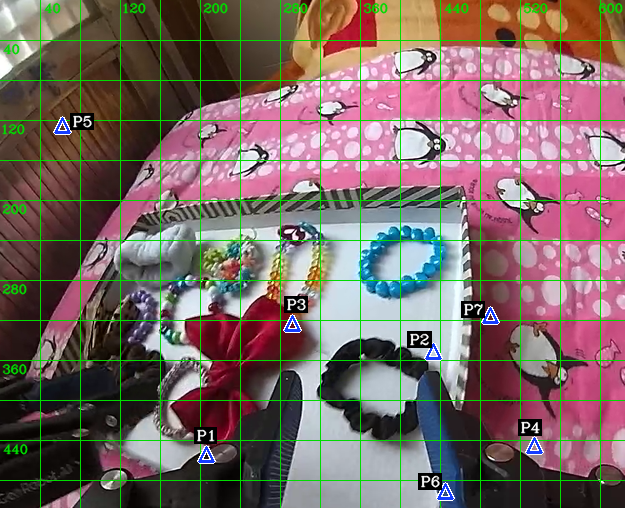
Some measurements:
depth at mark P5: 499 millimeters
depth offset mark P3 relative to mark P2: 33 millimeters
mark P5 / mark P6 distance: 687 millimeters
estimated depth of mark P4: 155 millimeters
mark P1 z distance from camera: 76 millimeters
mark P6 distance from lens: 69 millimeters
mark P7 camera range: 216 millimeters
